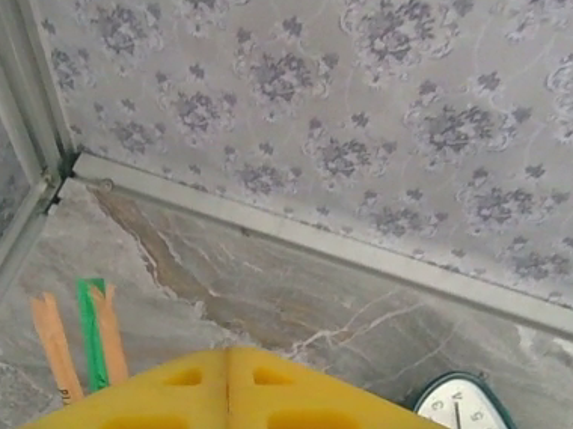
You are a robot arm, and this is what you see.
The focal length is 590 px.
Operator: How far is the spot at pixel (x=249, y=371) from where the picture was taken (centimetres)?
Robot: About 8.3 cm.
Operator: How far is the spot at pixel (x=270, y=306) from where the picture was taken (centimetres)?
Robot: About 48.7 cm.
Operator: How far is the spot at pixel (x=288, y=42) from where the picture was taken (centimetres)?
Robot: About 35.7 cm.
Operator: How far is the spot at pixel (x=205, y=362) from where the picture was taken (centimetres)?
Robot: About 8.5 cm.
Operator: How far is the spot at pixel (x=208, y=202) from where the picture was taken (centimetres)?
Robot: About 53.1 cm.
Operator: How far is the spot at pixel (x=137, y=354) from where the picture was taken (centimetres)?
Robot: About 45.3 cm.
